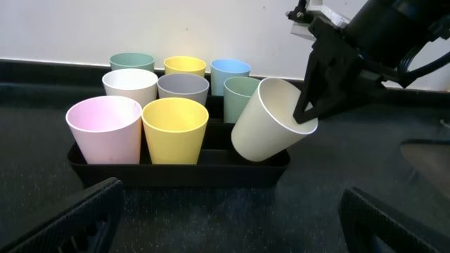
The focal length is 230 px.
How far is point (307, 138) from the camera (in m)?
0.405
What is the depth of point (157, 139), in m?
0.236
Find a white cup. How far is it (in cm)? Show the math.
Position in the image: (268, 130)
Edges: (253, 94), (284, 148)
Size in the image = √((284 − 253)² + (148 − 94)²) = 62 px
Physical size ≈ 6.8 cm
Distance = focal length × physical size ÷ size in the image = 230 × 6.8 ÷ 62 = 25.2 cm
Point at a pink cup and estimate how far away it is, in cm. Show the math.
Position in the image: (103, 119)
Edges: (104, 96), (104, 163)
Size in the image = 163 − 96 = 67 px
Physical size ≈ 7.8 cm
Distance = focal length × physical size ÷ size in the image = 230 × 7.8 ÷ 67 = 26.8 cm
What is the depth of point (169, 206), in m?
0.254
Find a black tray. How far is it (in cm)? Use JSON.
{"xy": [222, 169], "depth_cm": 25.9}
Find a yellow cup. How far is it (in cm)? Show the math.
Position in the image: (176, 116)
Edges: (174, 163), (175, 97)
Size in the image = √((175 − 174)² + (163 − 97)²) = 66 px
Physical size ≈ 8.1 cm
Distance = focal length × physical size ÷ size in the image = 230 × 8.1 ÷ 66 = 28.2 cm
